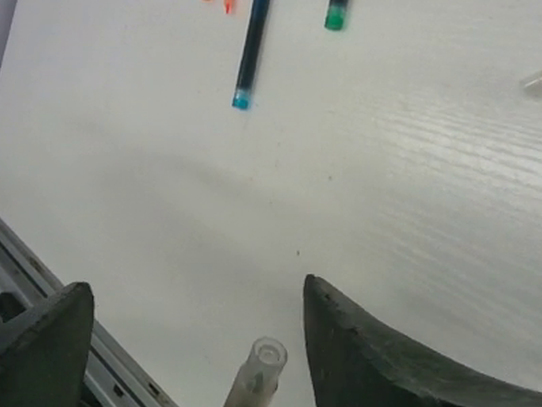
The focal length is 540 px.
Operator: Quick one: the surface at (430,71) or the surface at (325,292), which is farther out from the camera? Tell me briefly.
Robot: I think the surface at (430,71).
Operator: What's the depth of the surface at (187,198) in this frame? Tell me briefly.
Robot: Maybe 14.5 in.
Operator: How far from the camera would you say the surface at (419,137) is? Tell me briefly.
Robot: Roughly 10.3 in.
